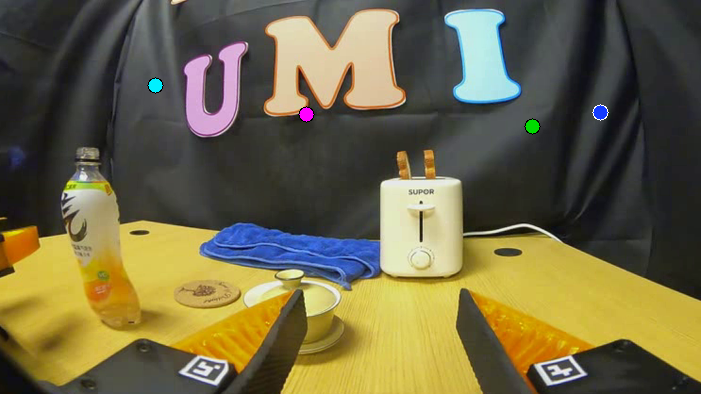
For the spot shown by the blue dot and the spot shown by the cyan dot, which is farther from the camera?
spot shown by the cyan dot

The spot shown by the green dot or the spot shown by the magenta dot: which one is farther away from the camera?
spot shown by the magenta dot

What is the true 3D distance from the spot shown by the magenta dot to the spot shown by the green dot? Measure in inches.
24

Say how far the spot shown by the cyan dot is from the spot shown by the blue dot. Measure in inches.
58

